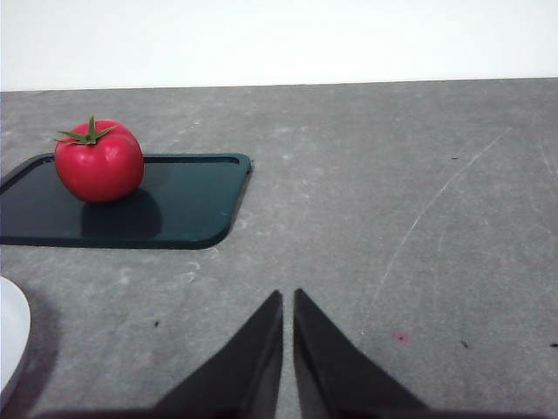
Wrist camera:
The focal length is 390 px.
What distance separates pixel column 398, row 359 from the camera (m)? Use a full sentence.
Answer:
The estimated depth of pixel column 398, row 359 from the camera is 0.234 m.
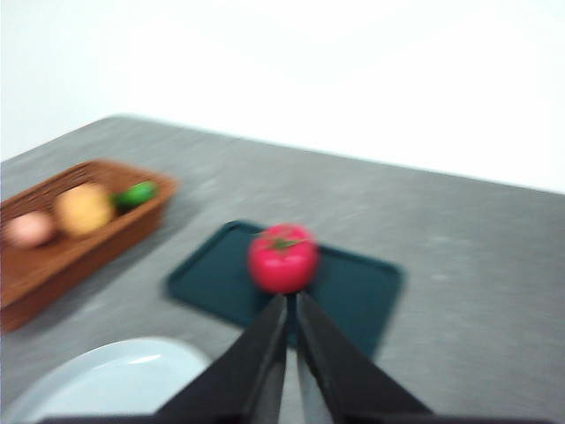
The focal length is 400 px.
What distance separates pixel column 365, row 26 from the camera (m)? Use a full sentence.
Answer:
The estimated depth of pixel column 365, row 26 from the camera is 0.637 m.
